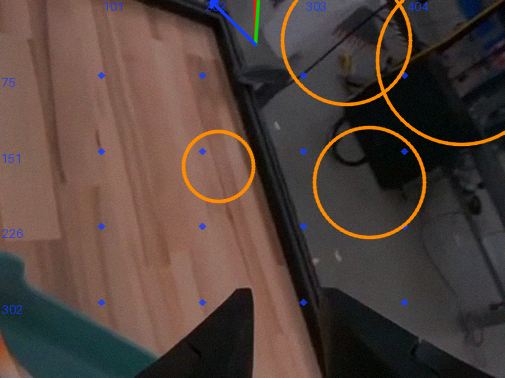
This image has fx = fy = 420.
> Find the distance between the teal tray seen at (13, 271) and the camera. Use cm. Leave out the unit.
24.7
